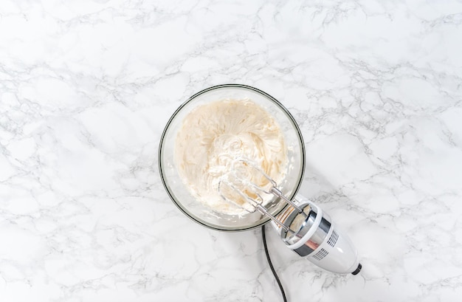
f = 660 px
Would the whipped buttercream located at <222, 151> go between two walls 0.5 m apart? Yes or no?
Yes
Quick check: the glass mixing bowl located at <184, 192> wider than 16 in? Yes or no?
No
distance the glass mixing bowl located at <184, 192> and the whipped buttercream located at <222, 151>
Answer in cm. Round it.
Roughly 10 cm in a straight line.
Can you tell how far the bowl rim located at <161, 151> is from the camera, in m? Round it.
Around 1.12 m.
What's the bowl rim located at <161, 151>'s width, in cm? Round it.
Somewhere near 25 cm.
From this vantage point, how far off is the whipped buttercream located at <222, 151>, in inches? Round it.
The depth is 44 in.
